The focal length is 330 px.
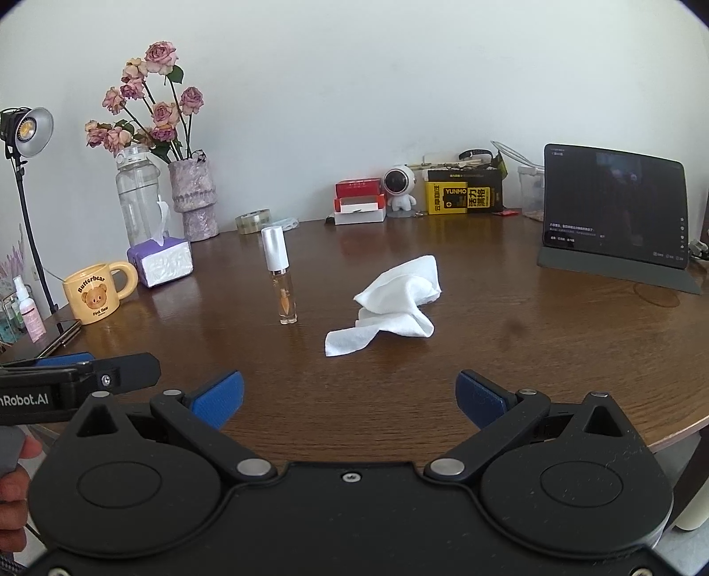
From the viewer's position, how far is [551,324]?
0.922ft

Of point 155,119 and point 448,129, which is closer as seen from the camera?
point 155,119

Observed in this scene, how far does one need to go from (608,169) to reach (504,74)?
456mm

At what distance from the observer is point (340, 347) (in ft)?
0.933

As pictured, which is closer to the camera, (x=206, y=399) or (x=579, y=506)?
(x=579, y=506)

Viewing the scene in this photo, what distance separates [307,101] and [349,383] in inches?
30.76

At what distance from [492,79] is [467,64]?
78 millimetres

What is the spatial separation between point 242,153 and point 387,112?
41.2 cm

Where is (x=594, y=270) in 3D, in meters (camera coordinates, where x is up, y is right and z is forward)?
(0.034, 0.348, 0.377)

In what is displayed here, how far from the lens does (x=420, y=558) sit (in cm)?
3.3

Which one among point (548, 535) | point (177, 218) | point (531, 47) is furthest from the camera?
point (177, 218)

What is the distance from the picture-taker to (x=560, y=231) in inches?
18.37

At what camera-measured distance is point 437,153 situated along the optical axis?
78.8 centimetres

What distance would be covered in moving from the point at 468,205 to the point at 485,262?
14.46 inches

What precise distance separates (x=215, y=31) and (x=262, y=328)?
0.922 metres

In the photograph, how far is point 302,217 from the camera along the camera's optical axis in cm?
89.4

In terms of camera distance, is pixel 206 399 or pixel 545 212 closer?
pixel 206 399

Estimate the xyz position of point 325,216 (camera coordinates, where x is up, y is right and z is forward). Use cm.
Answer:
(21.0, -6.9, 88.7)

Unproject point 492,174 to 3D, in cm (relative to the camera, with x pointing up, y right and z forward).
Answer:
(29.3, 34.9, 72.1)

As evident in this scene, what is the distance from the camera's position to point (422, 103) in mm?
737

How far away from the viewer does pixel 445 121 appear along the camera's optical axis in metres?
0.750

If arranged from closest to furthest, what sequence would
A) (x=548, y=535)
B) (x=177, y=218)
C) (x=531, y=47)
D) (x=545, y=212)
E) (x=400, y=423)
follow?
1. (x=548, y=535)
2. (x=400, y=423)
3. (x=545, y=212)
4. (x=531, y=47)
5. (x=177, y=218)

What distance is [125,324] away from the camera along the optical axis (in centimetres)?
39.8
